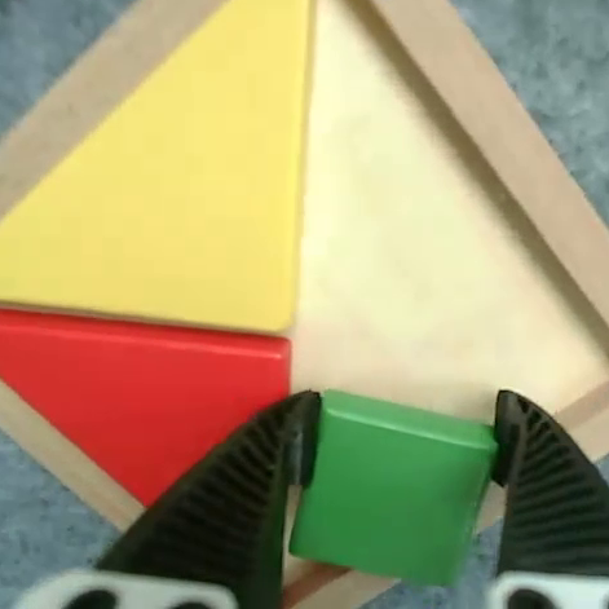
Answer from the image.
Operator: What's the 3D distance the green square at (389, 506) to the yellow triangle at (166, 220)? Don't use digits.
Robot: Seven centimetres.
Operator: Checking: how far is the green square from my camera right now? Don't use digits.
Robot: Eleven centimetres.
Operator: Does the green square measure less than 1 centimetre from side to side? (yes/no)
Robot: No.
